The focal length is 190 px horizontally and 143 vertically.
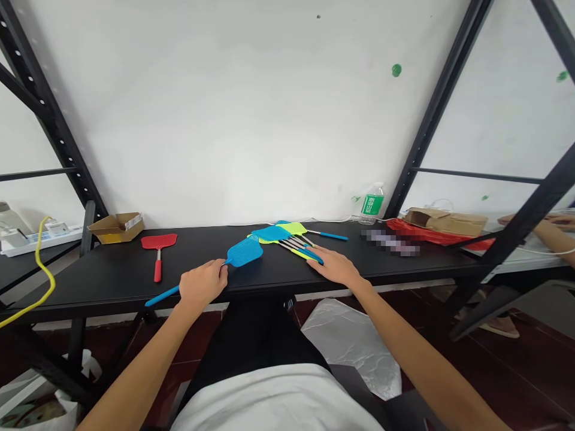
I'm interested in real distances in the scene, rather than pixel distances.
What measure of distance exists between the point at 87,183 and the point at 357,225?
1020 millimetres

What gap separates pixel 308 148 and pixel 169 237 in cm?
64.7

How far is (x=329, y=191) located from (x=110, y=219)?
835 millimetres

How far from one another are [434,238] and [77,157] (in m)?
1.174

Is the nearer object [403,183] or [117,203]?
[117,203]

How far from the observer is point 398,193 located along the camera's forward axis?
87.0cm

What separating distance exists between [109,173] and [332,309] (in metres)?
1.365

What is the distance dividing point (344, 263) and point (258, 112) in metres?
0.669

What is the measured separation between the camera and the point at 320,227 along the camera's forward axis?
872 millimetres

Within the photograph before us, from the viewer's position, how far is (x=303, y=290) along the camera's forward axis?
1.603 ft

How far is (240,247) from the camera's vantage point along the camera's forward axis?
0.471 m

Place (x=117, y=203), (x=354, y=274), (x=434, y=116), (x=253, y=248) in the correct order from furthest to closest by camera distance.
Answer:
1. (x=434, y=116)
2. (x=117, y=203)
3. (x=253, y=248)
4. (x=354, y=274)

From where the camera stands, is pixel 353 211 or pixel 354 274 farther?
pixel 353 211

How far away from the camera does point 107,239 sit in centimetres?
55.4

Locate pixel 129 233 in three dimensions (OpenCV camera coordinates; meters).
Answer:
(-0.511, 0.078, 0.566)

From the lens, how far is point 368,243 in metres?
0.760

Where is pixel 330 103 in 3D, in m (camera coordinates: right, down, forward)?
(0.139, -0.494, 0.657)

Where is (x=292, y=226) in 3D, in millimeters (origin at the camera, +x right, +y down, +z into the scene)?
(16, 54, 735)

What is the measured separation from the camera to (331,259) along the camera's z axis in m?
0.488

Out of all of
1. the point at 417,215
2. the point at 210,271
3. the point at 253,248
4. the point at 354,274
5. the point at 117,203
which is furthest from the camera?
the point at 417,215

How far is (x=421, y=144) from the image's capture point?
2.500 ft

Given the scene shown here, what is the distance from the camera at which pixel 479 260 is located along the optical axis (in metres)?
0.615

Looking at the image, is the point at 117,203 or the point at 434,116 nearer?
the point at 117,203
